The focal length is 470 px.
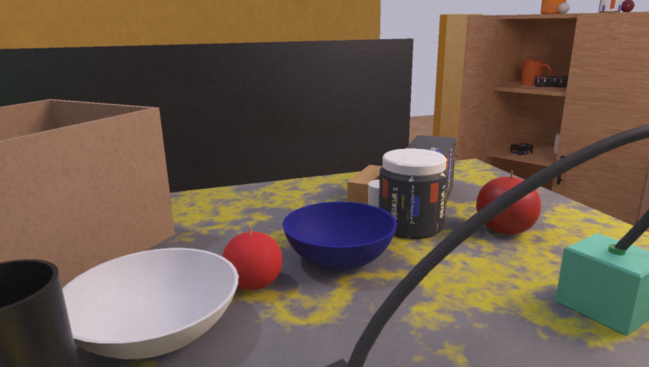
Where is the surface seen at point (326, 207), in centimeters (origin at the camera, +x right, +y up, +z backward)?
(0.2, -3.1, -60.4)

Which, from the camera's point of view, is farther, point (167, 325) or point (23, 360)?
point (167, 325)

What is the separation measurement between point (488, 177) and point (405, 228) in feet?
1.052

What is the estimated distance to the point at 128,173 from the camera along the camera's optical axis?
1.798 feet

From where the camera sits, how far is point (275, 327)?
1.426 feet

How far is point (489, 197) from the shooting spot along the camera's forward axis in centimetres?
59.6

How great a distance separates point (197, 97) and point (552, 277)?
815 millimetres

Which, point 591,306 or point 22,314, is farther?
point 591,306

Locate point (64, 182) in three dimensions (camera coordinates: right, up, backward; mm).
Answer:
(-262, 1, -476)

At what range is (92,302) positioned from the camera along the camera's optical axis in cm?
43.9

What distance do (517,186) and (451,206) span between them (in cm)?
39.6

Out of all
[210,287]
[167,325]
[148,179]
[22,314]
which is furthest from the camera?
[148,179]

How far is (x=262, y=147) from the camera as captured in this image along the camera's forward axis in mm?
1136

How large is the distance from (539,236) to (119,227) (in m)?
0.518

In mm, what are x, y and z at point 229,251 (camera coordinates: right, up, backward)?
(-96, -69, -477)

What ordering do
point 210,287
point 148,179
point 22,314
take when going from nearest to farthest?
point 22,314
point 210,287
point 148,179

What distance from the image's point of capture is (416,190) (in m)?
0.580

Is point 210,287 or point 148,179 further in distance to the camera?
point 148,179

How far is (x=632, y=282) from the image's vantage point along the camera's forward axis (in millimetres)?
401

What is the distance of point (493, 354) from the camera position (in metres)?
0.396

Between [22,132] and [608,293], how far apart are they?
703mm

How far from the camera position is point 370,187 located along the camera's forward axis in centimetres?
68.3

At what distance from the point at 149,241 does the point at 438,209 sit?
1.198 ft
